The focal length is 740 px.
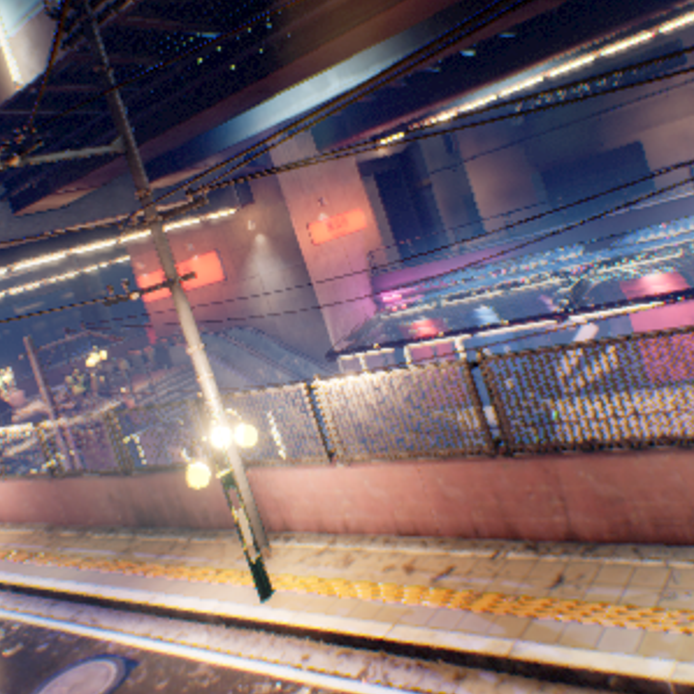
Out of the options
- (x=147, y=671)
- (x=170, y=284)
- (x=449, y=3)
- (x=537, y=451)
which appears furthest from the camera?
(x=449, y=3)

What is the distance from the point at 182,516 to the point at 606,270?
13.0m

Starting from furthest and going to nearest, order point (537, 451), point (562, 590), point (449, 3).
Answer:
point (449, 3)
point (537, 451)
point (562, 590)

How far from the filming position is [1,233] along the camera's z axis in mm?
22891

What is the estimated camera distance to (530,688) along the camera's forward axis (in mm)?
7058

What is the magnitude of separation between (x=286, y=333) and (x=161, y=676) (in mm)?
27420

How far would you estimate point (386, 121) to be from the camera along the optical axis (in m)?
33.3

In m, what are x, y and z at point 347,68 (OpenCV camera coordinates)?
(-0.06, -8.18, 20.96)

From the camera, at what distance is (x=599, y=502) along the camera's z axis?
845 centimetres

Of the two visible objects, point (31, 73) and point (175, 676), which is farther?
point (31, 73)

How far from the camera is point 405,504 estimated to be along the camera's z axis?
1001cm

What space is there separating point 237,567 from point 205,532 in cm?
185

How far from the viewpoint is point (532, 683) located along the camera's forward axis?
7106mm

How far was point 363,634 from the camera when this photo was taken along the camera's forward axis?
8.28 m

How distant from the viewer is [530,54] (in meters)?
28.9

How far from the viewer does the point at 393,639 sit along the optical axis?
8.05 meters

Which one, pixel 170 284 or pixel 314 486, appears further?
pixel 314 486

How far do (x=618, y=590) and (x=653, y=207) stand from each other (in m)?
24.5

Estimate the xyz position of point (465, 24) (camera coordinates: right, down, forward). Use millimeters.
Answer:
(647, -1817, 4059)

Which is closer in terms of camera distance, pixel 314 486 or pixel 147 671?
pixel 147 671

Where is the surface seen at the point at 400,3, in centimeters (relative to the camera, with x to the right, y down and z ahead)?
(99, -665, 1381)

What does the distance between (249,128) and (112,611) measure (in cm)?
1673

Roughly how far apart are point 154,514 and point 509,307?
72.0ft
